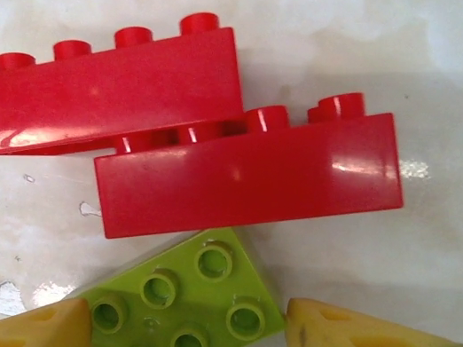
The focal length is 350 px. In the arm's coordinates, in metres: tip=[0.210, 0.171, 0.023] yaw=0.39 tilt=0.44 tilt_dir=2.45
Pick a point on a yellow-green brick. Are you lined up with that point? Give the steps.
Yellow-green brick: at (176, 309)
Going straight down, the gripper lands at: (188, 315)
Gap right in the picture: about -0.003 m
Gap up in the picture: about 0.001 m
Picture right, in the arm's axes = (cos(yaw), sin(yaw)) = (cos(0.39), sin(0.39)) = (0.925, 0.380)
Picture up, in the arm's axes = (-sin(yaw), cos(yaw)) = (-0.380, 0.925)
Move = gap right * picture right + gap up * picture up = -0.003 * (0.925, 0.380) + 0.001 * (-0.380, 0.925) = (-0.003, 0.000) m
New position = tip + move = (0.210, 0.171) + (-0.003, 0.000) = (0.207, 0.171) m
Length of the move = sqrt((-0.003)^2 + 0.000^2) = 0.003 m
Lined up (within 0.02 m)? 0.003 < 0.02, so yes
